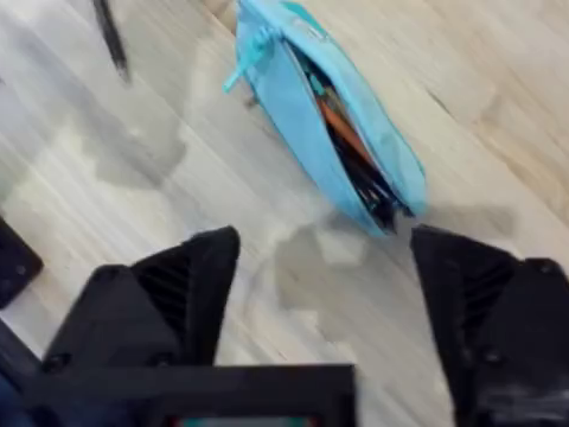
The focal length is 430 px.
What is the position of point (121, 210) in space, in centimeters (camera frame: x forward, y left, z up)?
(43.4, 15.6, 0.3)

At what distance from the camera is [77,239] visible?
0.440 m

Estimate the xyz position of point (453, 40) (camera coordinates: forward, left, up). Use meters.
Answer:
(0.386, -0.155, 0.159)

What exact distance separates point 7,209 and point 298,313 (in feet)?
0.993

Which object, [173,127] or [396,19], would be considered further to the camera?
[173,127]

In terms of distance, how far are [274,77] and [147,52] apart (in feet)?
0.522

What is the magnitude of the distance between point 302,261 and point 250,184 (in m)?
0.088

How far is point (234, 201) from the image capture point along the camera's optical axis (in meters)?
0.418

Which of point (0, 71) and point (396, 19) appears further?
point (0, 71)

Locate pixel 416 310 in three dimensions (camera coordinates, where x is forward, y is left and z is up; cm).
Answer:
(39.6, -12.3, -9.0)

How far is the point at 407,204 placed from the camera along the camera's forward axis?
316mm

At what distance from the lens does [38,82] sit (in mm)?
443

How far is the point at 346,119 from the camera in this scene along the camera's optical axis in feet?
1.186

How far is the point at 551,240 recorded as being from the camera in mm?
377

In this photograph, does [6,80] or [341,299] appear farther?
[6,80]

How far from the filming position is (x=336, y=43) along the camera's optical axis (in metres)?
0.383

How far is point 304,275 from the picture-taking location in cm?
41.0

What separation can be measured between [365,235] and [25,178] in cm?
33.6

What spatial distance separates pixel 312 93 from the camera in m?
0.327

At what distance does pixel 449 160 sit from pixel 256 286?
216 millimetres

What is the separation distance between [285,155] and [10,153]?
0.891 feet
